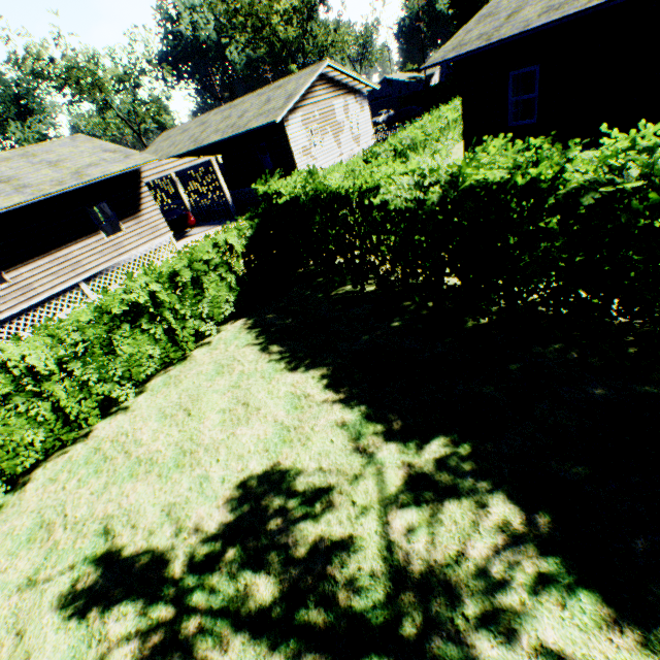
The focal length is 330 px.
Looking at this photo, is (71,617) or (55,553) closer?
(71,617)

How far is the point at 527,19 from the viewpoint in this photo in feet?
31.0

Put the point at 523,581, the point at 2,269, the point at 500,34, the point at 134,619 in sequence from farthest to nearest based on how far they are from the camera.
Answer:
the point at 2,269 → the point at 500,34 → the point at 134,619 → the point at 523,581

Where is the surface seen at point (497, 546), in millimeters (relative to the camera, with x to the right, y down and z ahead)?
(1791, 2309, 3527)

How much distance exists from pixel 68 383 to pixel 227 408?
10.7ft

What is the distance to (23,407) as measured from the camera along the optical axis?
6.07 meters

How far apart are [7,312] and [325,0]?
74295mm

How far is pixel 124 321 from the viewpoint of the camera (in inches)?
285

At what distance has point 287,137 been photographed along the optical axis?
2036 centimetres

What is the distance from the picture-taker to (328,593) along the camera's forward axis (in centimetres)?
360

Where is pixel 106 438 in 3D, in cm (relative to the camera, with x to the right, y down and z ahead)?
(-461, 225, 681)

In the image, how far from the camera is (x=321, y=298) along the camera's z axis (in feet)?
30.5

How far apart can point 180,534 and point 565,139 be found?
570 inches

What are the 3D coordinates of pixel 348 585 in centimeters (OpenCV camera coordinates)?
(20, 279, 361)

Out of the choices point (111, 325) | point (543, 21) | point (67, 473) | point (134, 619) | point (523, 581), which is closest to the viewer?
point (523, 581)

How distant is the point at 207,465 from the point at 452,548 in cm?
387

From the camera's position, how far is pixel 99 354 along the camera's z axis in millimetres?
7008

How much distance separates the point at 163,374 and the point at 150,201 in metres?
12.7

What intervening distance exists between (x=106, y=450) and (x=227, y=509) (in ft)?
11.3

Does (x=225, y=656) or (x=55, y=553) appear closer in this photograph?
(x=225, y=656)

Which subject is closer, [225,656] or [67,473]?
[225,656]

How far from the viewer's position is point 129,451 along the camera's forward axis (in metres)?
6.32

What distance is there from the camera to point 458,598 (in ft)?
10.7
